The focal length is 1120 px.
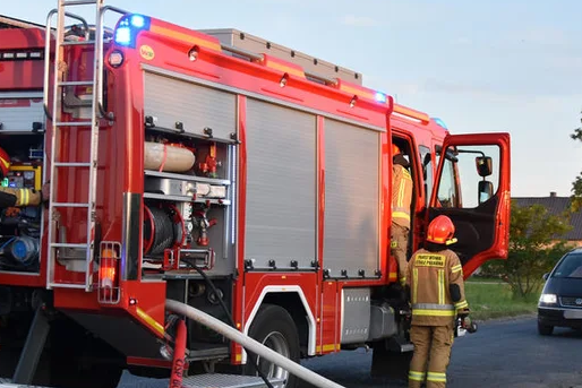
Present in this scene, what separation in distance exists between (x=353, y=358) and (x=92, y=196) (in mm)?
8030

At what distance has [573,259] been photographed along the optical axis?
21.2m

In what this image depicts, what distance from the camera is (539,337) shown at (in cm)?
1947

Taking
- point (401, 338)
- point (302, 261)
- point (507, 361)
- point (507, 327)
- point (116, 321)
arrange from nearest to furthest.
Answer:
point (116, 321) < point (302, 261) < point (401, 338) < point (507, 361) < point (507, 327)

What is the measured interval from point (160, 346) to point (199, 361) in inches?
22.1

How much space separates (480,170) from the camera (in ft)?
41.0

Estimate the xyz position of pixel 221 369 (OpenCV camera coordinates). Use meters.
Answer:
(-0.54, 1.37, 8.64)

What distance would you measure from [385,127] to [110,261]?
14.8 ft

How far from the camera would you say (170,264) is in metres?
8.03

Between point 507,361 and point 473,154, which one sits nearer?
point 473,154

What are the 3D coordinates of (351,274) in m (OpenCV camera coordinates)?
(0.57, 0.75, 10.41)

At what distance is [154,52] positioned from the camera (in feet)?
25.6

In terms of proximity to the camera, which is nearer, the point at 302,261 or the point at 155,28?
the point at 155,28

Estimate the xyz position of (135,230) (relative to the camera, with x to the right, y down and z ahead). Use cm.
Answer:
(-103, 24, 744)

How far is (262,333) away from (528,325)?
1522 centimetres

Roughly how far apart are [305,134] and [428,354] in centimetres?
235

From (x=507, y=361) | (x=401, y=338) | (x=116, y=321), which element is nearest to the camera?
(x=116, y=321)

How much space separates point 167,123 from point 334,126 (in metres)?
2.58

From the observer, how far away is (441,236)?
10097 mm

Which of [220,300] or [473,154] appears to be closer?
[220,300]

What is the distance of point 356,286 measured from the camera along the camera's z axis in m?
10.5

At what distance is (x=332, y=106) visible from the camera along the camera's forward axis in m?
10.2

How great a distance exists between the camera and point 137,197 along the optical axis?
748cm
